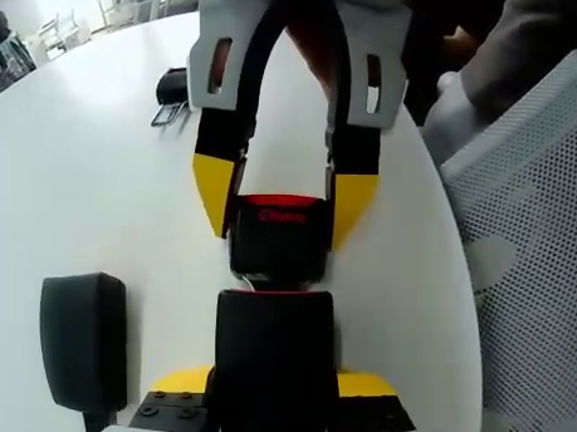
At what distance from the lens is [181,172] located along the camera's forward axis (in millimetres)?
168

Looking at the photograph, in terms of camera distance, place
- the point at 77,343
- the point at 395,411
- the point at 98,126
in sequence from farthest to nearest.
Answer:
the point at 98,126 > the point at 77,343 > the point at 395,411

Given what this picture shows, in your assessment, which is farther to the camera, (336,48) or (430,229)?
(430,229)

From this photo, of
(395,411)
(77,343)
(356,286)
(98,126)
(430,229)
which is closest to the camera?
(395,411)

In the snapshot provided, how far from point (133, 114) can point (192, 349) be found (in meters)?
0.204

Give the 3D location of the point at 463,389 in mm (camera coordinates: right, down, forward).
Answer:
(108, 99, 109)

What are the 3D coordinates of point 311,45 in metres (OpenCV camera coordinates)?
(0.013, -0.088, 0.117)

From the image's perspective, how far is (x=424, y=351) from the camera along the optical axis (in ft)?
0.398

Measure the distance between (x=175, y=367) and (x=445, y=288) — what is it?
161 millimetres

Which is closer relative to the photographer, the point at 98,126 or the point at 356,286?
the point at 356,286

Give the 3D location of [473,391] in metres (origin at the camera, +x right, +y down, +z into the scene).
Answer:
(0.117, 0.102, 0.108)

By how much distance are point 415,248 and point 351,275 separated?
49mm

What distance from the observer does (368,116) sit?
10.9cm

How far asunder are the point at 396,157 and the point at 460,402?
0.177m

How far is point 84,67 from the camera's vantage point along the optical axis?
272 mm

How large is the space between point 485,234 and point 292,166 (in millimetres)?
154

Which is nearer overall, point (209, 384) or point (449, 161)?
point (209, 384)

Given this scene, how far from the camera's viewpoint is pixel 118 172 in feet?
0.545

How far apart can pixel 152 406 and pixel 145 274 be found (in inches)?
3.40

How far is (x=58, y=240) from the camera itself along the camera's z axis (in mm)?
134

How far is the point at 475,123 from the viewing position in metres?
0.199

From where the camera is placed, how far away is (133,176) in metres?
0.165

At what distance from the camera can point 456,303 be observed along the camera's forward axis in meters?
0.137
